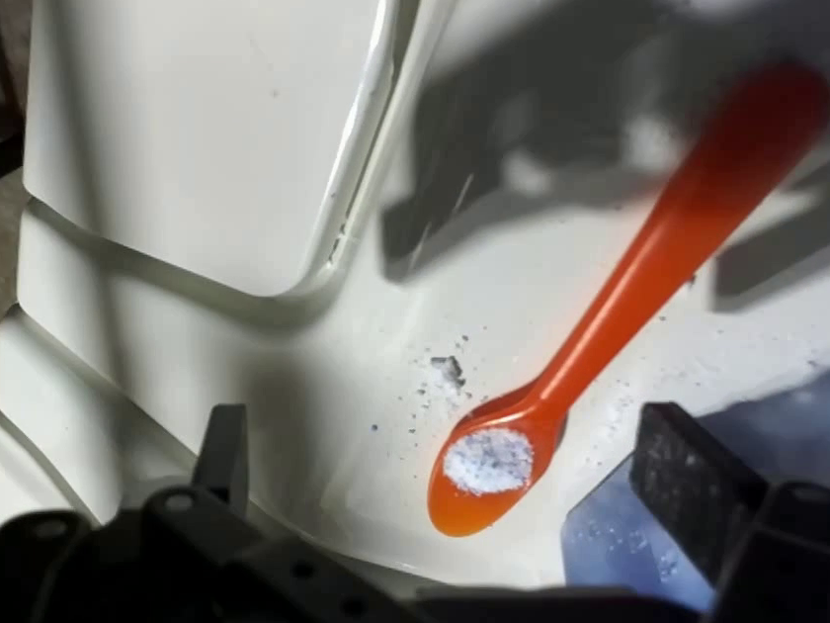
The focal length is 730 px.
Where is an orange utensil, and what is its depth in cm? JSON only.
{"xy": [764, 128], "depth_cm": 15.7}
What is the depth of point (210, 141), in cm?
22.1
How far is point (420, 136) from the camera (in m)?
0.186
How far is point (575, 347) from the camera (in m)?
0.198
